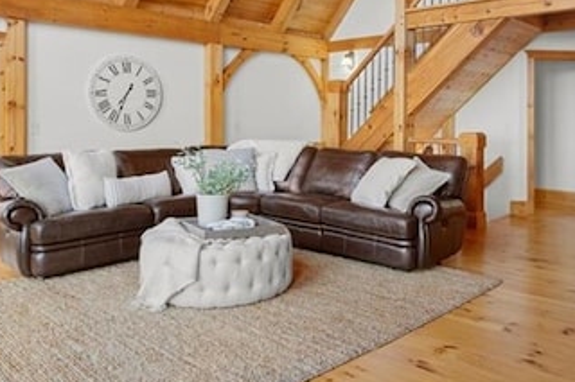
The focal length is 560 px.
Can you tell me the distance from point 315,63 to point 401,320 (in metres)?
6.07

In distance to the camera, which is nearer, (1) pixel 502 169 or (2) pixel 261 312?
(2) pixel 261 312

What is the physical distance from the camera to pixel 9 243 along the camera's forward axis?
4493mm

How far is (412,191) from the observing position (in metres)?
4.56

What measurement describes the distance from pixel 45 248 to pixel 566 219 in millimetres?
5323

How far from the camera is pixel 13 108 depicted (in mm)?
5778

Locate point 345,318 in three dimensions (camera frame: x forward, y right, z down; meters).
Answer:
(3.43, 0.36, 0.74)

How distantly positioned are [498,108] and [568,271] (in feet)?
11.0

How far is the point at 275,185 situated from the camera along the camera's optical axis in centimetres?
588

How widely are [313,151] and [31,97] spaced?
9.55 ft

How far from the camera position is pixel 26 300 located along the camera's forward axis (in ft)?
12.9

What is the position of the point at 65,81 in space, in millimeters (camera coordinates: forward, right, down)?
(6160, -2336, -1192)

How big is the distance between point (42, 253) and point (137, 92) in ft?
9.19

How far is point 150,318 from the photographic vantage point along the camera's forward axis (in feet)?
11.5

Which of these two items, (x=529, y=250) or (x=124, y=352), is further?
(x=529, y=250)

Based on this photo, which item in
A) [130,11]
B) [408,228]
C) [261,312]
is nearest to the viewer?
[261,312]

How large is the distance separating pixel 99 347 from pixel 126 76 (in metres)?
4.13

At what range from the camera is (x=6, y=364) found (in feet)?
9.74

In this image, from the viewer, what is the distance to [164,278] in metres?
3.67

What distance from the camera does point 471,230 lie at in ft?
19.0

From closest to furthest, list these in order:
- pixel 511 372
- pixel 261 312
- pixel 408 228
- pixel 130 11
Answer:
pixel 511 372 → pixel 261 312 → pixel 408 228 → pixel 130 11

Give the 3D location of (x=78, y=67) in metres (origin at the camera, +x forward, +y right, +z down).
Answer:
(6.22, -2.24, -1.36)
